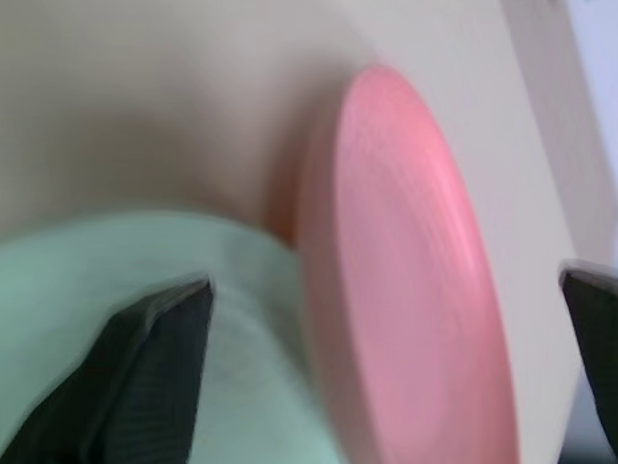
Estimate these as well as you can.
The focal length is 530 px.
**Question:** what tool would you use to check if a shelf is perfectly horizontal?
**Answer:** a spirit level

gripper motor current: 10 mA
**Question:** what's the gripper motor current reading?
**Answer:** 10 mA

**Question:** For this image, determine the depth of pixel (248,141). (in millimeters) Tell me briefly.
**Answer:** About 190 millimeters.

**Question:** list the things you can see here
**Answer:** pink dish, pale green dish, two dark gripper fingers, pale surface

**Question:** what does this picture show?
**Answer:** a blurry close-up of a pink plate-like dish on its edge next to a pale green round one, with dark gripper fingers on both sides and a pale surface behind.

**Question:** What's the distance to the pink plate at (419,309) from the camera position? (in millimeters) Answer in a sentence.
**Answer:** It's roughly 241 millimeters from the lens.

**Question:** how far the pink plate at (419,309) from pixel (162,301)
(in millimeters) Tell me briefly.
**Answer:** Best guess: 178 millimeters.

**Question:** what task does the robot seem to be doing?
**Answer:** probably picking up or placing a dish

